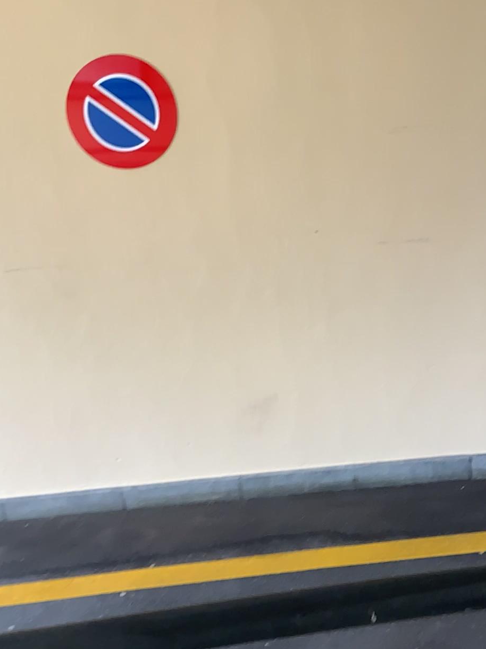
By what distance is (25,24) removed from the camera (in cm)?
383

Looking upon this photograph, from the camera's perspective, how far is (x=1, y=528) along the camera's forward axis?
441 centimetres

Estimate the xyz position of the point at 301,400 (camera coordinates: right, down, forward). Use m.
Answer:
(0.30, 0.40, 4.43)

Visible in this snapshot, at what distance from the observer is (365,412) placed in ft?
14.6

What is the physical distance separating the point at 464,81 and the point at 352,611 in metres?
3.54

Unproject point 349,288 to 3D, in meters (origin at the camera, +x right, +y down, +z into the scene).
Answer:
(0.53, -0.18, 4.24)

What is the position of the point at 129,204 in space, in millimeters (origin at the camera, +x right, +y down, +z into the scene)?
(-535, -566, 4093)

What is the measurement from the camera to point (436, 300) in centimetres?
426

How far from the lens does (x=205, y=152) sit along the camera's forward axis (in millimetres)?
4017

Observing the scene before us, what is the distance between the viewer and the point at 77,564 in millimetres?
4220

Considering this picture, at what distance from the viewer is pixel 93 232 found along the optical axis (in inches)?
163

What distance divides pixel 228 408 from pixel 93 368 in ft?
2.37

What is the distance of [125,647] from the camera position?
747 millimetres

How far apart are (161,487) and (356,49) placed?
2414 mm

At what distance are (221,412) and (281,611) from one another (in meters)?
3.67

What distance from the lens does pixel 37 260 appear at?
13.7 feet

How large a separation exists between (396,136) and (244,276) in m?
0.99
